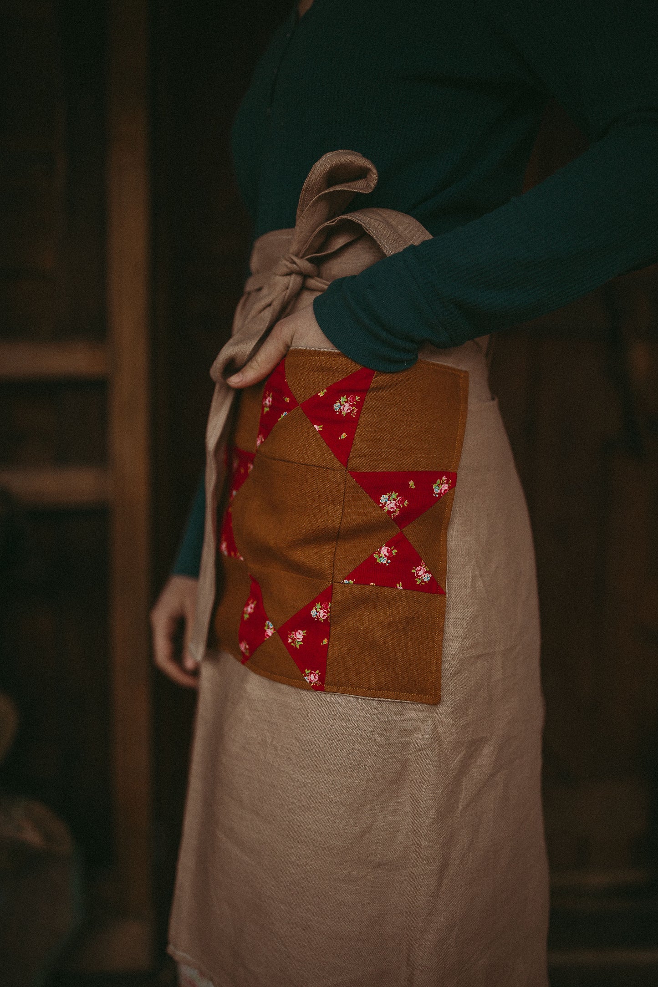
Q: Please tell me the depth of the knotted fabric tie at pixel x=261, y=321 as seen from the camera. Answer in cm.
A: 74.2 cm.
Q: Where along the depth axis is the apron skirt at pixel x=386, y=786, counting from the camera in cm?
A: 69.8 cm.
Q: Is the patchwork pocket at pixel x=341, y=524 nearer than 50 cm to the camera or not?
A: Nope.
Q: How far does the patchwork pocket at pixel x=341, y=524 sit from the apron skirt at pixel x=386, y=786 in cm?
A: 24.7 cm.
